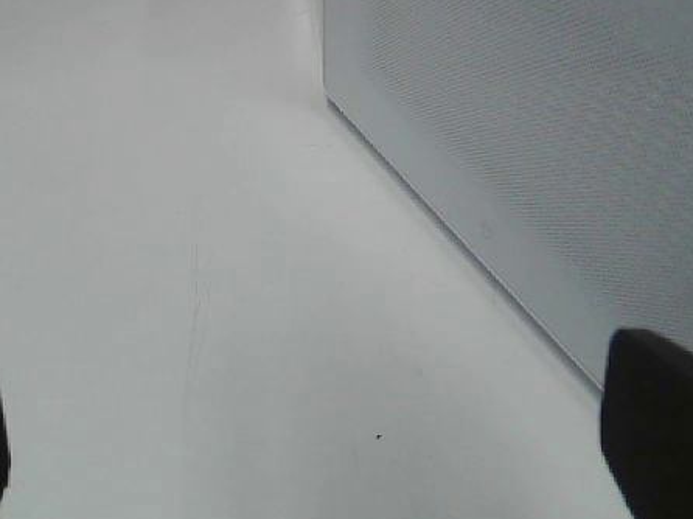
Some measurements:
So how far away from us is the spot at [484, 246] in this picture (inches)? It's about 17.7 inches away.
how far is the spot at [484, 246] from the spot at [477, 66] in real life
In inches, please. It's about 4.5 inches.
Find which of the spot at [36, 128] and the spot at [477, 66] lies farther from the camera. It's the spot at [36, 128].
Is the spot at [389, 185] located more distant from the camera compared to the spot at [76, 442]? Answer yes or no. Yes.
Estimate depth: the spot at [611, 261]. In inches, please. 14.0 inches or so.
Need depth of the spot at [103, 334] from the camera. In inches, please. Somewhere near 17.0 inches.
